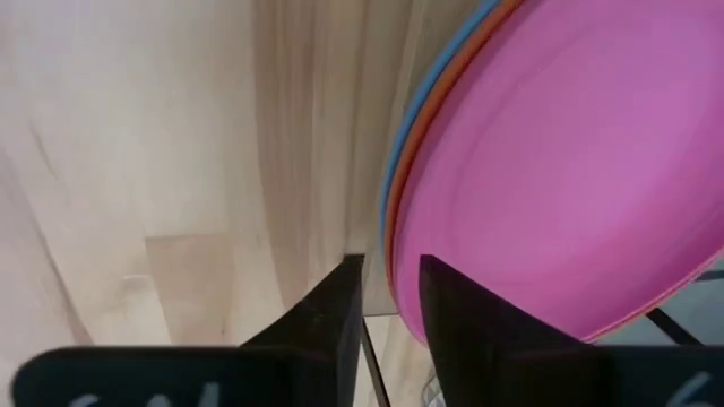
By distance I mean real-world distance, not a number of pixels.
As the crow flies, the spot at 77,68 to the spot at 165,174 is 59 millimetres.
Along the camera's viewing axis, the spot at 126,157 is 184 millimetres out.
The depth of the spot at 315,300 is 75 millimetres.
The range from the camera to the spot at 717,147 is 206 millimetres.
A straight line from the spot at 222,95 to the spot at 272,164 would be 44 millimetres long.
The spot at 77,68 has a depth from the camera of 158 millimetres.
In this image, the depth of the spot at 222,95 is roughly 179 millimetres.
